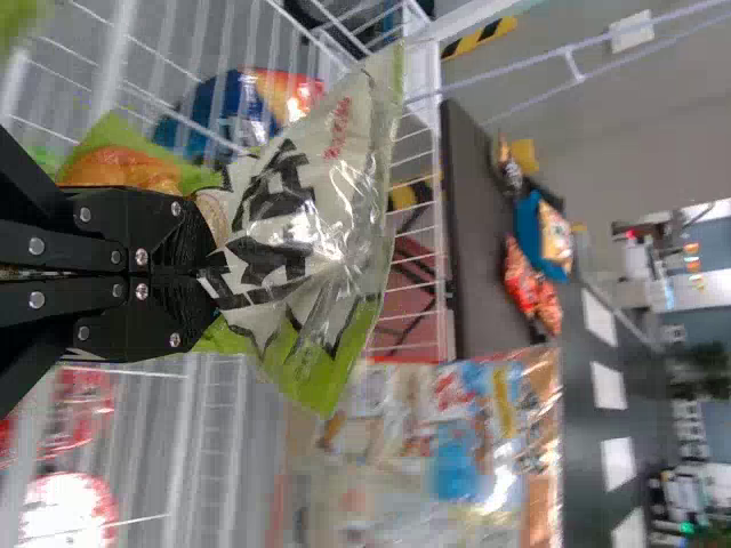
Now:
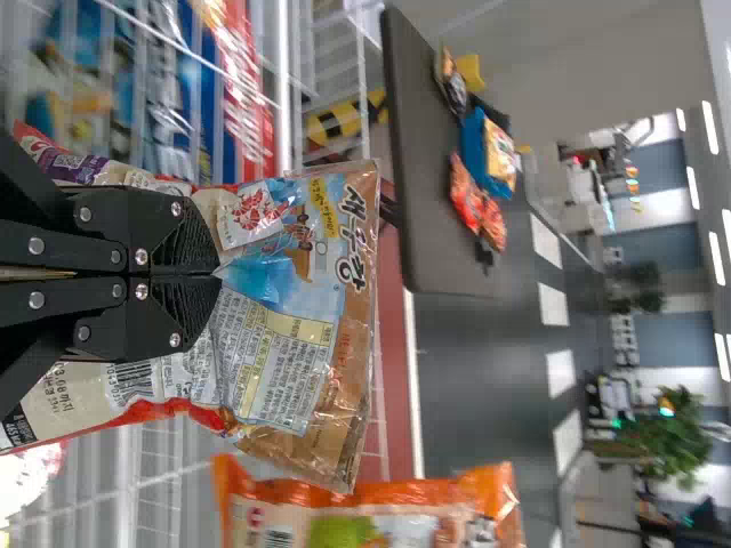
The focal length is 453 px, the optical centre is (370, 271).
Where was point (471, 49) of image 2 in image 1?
[525, 135]
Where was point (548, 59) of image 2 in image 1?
[605, 146]
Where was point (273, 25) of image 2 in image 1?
hidden
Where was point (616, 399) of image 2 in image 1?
[684, 498]
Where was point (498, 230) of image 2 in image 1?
[554, 313]
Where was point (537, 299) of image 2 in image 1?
[591, 380]
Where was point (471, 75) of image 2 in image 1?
[525, 159]
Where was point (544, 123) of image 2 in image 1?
[599, 205]
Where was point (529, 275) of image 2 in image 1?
[582, 354]
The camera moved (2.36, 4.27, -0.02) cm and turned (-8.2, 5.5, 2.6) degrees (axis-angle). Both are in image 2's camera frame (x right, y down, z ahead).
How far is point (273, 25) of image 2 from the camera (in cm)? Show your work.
Same point in image 1: hidden, so can't triangulate
Depth by eye ≈ 46.4 cm
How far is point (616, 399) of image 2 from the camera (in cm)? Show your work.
Same point in image 1: (684, 498)
Lens distortion: small
Corrected for the turn = (684, 498) rotated by (8.2, -5.5, -2.6) degrees = (616, 400)
Shift in y = 400 − 399 = 1 px, too small to triangulate
Depth by eye ≈ 739.0 cm
